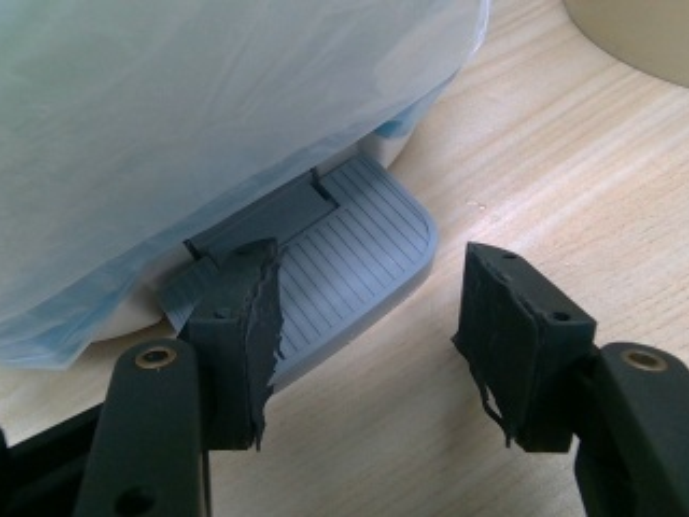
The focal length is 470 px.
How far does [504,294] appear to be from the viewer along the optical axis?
76 millimetres

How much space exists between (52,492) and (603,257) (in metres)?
0.12

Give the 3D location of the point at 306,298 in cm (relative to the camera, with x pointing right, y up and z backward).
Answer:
(-0.9, -1.0, -11.4)

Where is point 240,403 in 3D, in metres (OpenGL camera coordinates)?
(-0.017, -0.023, -0.075)

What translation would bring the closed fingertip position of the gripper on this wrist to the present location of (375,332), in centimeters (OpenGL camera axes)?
(0.1, -1.1, -0.6)

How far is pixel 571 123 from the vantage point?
0.15 metres

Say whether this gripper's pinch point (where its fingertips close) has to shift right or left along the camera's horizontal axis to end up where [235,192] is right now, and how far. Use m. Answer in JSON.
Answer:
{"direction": "left", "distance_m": 0.029}

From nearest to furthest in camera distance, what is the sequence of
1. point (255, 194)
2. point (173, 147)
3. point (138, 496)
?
point (138, 496), point (173, 147), point (255, 194)

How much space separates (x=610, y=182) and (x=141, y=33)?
0.13 m

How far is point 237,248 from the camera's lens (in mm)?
100

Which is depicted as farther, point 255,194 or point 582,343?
point 255,194

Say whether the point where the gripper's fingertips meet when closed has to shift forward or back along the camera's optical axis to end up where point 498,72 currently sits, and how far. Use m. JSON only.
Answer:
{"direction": "forward", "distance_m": 0.051}

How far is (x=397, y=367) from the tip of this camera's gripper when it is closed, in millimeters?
20

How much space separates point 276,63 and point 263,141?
0.72 inches

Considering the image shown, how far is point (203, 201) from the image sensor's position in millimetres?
87

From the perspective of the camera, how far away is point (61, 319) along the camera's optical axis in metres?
0.10

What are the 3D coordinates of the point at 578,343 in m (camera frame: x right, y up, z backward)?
(0.033, -0.012, -0.066)

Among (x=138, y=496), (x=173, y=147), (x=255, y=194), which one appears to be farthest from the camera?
(x=255, y=194)

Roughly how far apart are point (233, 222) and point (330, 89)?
1.86 inches

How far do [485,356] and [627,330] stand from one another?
0.05 metres

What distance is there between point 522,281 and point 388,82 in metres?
0.04

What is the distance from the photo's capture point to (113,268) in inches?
3.78

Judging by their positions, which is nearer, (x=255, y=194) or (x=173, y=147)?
(x=173, y=147)

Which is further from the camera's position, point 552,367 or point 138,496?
point 552,367

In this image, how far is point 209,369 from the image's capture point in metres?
0.07

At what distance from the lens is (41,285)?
0.08 metres

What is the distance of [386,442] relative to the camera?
0.346 ft
